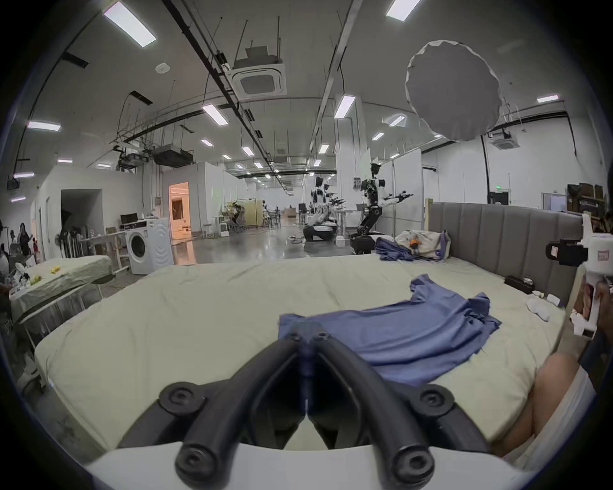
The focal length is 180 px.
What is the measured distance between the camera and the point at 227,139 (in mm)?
6558

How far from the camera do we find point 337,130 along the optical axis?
5815 millimetres

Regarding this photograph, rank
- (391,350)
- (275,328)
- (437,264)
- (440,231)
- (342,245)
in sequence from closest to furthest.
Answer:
1. (391,350)
2. (275,328)
3. (437,264)
4. (440,231)
5. (342,245)

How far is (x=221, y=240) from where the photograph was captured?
5.450m

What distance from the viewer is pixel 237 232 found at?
6759 mm

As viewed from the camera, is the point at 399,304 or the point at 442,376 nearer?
the point at 442,376

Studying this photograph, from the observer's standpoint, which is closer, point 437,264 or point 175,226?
point 437,264

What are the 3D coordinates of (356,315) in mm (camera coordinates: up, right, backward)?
(-204, 146, -492)

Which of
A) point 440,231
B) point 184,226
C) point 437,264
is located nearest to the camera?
point 437,264

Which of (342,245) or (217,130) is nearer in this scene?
(342,245)

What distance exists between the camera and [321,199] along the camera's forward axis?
4.283 metres

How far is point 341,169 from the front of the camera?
604.5cm

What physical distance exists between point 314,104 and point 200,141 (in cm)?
482.5

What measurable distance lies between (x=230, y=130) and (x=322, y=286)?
25.364 feet

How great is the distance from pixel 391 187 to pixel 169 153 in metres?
7.215

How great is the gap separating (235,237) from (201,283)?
5417 mm

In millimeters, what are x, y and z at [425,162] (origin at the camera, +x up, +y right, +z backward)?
(4363, 6298, -7668)

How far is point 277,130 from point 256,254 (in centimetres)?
632.2

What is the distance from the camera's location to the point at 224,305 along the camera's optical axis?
576 millimetres

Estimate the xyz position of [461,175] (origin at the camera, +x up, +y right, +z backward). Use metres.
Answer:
(3.093, 6.879, -5.758)

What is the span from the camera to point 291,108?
5825 mm

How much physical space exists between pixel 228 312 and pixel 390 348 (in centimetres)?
48.3

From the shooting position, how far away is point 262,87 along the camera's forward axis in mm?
2585
